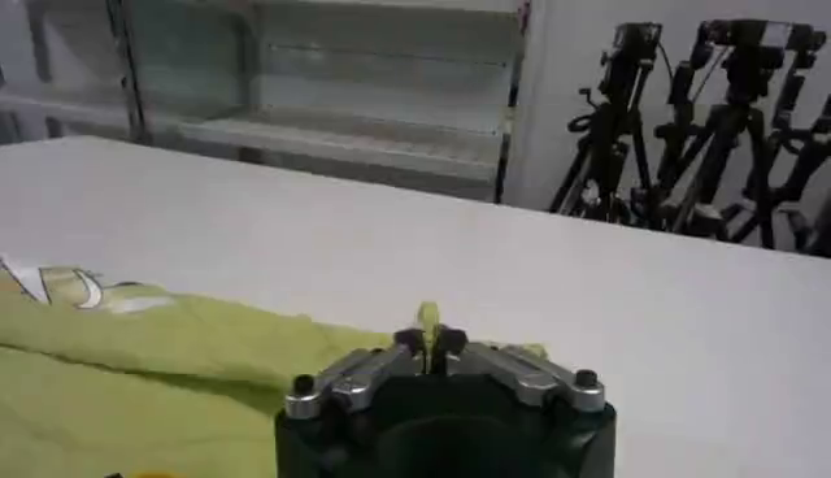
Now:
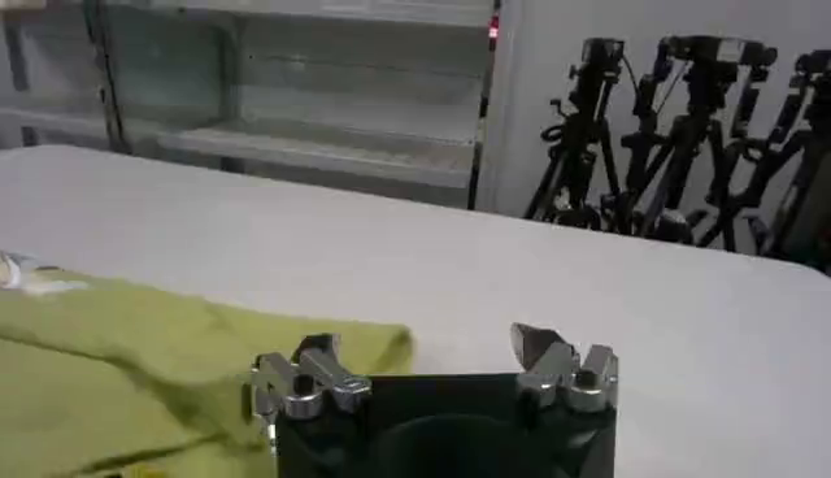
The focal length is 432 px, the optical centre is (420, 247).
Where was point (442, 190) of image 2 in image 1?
[466, 182]
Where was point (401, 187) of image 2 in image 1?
[422, 179]
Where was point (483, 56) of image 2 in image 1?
[511, 43]
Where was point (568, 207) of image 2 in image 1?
[596, 200]
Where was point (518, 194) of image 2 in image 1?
[543, 186]
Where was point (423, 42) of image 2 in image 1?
[447, 29]
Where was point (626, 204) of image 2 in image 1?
[658, 198]
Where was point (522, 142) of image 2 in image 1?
[547, 133]
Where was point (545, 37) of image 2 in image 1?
[573, 23]
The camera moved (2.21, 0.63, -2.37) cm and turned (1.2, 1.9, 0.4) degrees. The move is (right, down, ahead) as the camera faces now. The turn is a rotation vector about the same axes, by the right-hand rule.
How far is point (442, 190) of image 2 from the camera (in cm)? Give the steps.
In image 1: (466, 182)
Lens distortion: small
Without the rotation = (466, 182) rotated by (-1.2, -1.9, -0.4) degrees = (451, 191)
Shift in x = 451 − 442 = 9 px, too small to triangulate
Depth ≈ 140.4 cm
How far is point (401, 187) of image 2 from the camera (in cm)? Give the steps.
In image 1: (422, 179)
Lens distortion: small
Without the rotation = (422, 179) rotated by (-1.2, -1.9, -0.4) degrees = (407, 188)
Shift in x = 407 − 401 = 6 px, too small to triangulate
Depth ≈ 144.2 cm
